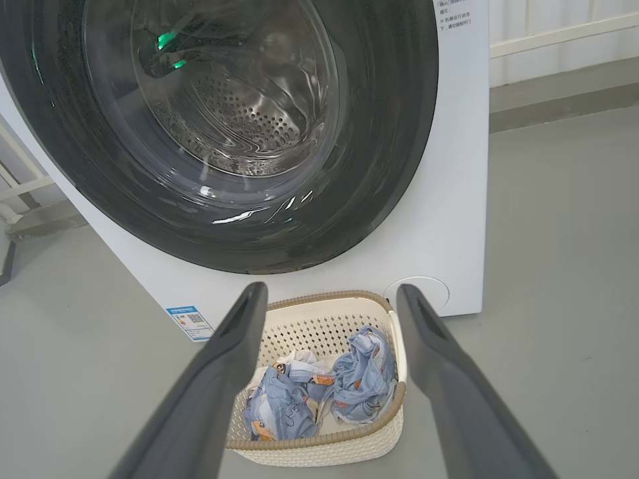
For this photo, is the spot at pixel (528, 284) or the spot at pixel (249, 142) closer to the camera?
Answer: spot at pixel (249, 142)
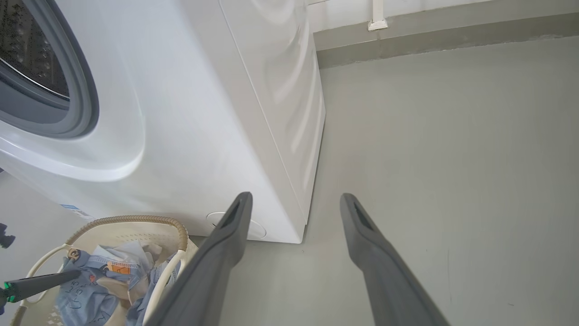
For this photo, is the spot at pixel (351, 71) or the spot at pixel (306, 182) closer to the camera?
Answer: spot at pixel (306, 182)
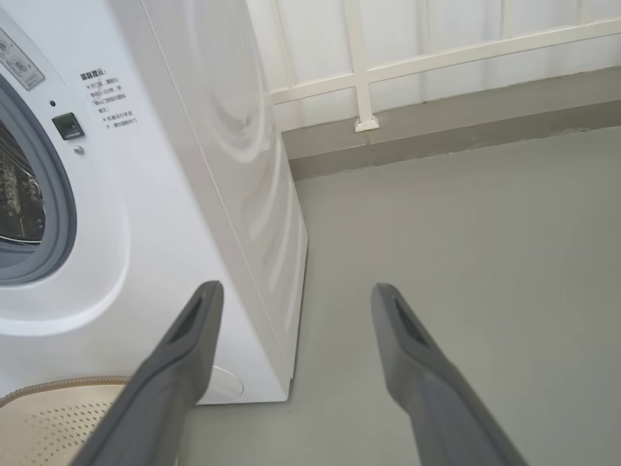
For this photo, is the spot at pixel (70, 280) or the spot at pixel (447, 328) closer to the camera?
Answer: spot at pixel (70, 280)
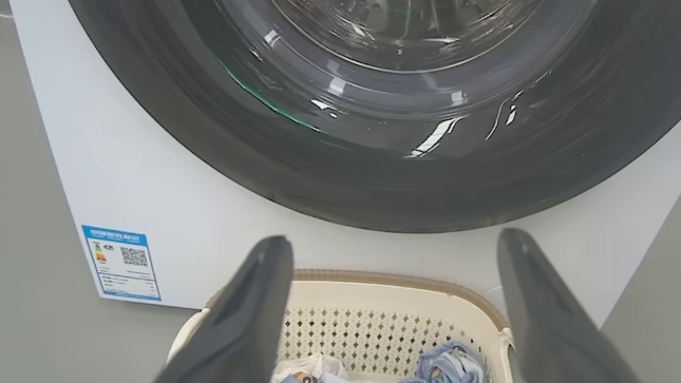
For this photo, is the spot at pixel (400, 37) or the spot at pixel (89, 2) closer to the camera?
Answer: spot at pixel (89, 2)
